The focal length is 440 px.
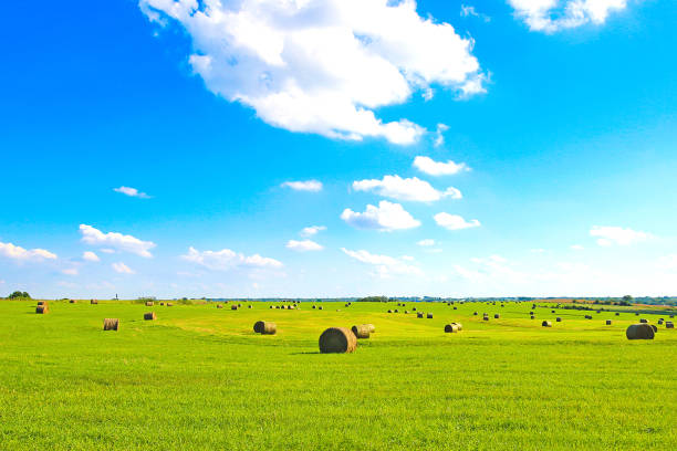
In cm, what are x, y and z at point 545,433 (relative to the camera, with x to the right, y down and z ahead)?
(503, 505, 1072)

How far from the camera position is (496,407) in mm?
13055

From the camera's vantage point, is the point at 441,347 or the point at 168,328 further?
the point at 168,328

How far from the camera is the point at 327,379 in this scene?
1753cm

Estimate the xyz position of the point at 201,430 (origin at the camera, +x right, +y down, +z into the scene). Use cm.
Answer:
(-341, 512, 1103)

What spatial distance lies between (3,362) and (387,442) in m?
20.3

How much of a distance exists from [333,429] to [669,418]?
9.08m

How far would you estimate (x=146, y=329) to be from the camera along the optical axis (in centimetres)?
4306

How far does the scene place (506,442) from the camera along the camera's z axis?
1010cm

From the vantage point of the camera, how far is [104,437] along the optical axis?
417 inches

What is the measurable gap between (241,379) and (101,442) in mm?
7628

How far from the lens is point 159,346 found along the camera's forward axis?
29484 millimetres

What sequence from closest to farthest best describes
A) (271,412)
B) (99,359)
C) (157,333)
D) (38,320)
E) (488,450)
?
1. (488,450)
2. (271,412)
3. (99,359)
4. (157,333)
5. (38,320)

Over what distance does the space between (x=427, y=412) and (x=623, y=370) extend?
12.2m

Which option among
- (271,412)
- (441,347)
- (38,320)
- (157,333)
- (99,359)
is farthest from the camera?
(38,320)

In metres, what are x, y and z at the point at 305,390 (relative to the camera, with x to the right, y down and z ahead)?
(-1.14, 5.78, 15.45)

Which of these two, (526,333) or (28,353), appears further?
(526,333)

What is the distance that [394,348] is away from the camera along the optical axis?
30.0 m

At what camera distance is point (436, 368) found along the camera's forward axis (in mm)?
19984

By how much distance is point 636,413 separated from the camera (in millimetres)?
12344

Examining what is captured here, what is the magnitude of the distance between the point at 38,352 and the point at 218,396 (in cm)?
1672

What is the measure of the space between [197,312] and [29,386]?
200 feet

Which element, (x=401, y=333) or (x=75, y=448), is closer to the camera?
(x=75, y=448)
